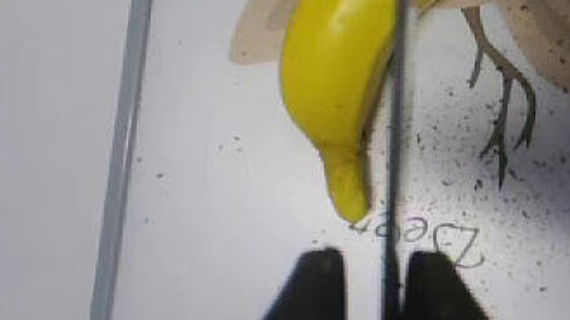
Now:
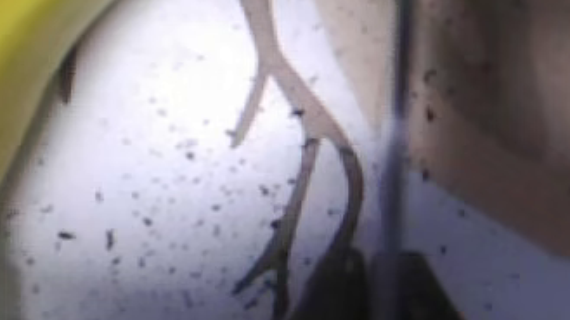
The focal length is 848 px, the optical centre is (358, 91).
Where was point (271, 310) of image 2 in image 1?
[498, 164]
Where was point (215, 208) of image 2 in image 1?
[465, 118]
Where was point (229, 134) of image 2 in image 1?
[468, 81]
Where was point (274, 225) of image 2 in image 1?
[495, 123]
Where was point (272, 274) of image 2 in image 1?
[497, 146]
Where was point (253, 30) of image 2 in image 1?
[474, 32]
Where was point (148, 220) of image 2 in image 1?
[435, 127]
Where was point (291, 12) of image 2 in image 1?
[491, 22]
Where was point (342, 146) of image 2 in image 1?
[522, 81]
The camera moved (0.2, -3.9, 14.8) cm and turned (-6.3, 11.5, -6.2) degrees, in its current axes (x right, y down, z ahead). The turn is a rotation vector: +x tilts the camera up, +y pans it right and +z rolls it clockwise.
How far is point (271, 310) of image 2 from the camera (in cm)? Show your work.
Same point in image 1: (498, 164)
Lens distortion: small
With the camera's turn undone = (498, 164) rotated by (6.3, -11.5, 6.2) degrees = (323, 75)
Shift in y = 75 − 310 = -235 px
Pixels from centre = 75 − 91 = -16 px
Depth = (focal length × move down − pixels from centre × move ahead) / shift = (848 × (-3.9) − (-16) × 14.8) / (-235) = (-3307.2 − (-236.8)) / (-235) = -3070.4 / (-235) = 13.1 cm
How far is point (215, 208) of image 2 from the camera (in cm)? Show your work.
Same point in image 1: (465, 118)
Lens distortion: small
With the camera's turn undone = (465, 118) rotated by (6.3, -11.5, 6.2) degrees = (296, 27)
Shift in y = 27 − 208 = -181 px
Pixels from centre = 27 − 91 = -64 px
Depth = (focal length × move down − pixels from centre × move ahead) / shift = (848 × (-3.9) − (-64) × 14.8) / (-181) = (-3307.2 − (-947.2)) / (-181) = -2360 / (-181) = 13.0 cm
